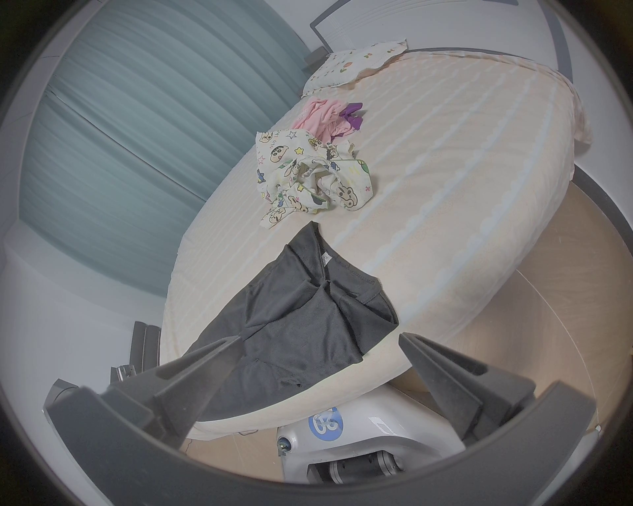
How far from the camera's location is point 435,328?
16.1 centimetres

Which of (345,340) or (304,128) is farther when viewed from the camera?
(304,128)

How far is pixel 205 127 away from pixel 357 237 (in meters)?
1.65

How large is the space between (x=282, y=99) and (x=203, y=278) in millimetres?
1578

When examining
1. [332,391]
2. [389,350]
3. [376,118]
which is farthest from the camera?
[376,118]

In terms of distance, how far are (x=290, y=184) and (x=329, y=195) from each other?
86 mm

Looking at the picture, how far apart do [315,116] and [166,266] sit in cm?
233.2

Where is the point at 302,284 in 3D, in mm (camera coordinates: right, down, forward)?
(-21, 46, 243)

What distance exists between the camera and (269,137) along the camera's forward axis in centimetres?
40.3

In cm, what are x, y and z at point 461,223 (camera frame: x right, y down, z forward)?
(18.0, -3.6, 17.2)

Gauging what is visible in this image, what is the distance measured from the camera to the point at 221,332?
34.9cm

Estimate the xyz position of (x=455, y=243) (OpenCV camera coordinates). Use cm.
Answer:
(16.6, -1.2, 17.0)

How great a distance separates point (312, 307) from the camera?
0.756 feet

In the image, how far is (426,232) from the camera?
0.645 ft

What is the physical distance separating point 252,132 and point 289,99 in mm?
454

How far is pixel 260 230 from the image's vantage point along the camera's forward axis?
44.2 centimetres

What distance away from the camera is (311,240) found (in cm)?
29.6

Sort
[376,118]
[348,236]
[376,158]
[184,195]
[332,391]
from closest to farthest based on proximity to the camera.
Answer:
[332,391], [348,236], [376,158], [376,118], [184,195]

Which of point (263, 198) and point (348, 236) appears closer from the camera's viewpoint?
point (348, 236)

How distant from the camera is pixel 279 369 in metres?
0.21

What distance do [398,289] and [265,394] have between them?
10.11 inches

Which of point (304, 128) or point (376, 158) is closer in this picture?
point (376, 158)

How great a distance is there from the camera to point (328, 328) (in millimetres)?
203
